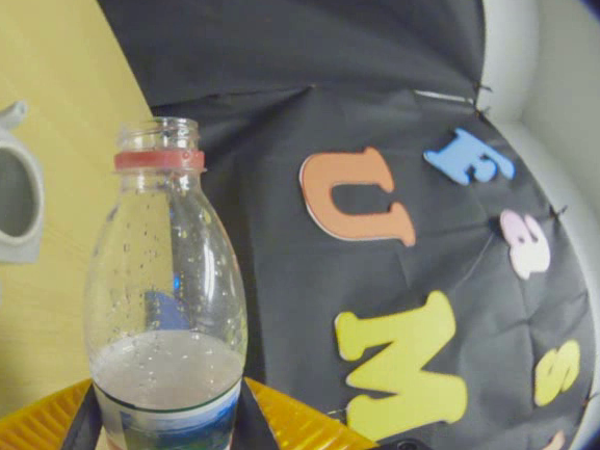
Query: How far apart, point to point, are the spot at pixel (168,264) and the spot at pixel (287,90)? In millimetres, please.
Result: roughly 1097 mm
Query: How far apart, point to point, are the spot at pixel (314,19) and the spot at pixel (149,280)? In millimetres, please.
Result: roughly 1129 mm
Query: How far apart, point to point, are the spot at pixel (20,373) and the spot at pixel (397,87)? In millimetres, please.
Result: roughly 1424 mm
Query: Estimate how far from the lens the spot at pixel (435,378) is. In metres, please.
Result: Roughly 0.616 m from the viewpoint.
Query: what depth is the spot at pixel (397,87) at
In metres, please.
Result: Looks like 1.205 m.
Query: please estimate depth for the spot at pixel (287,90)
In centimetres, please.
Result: Its depth is about 105.4 cm.
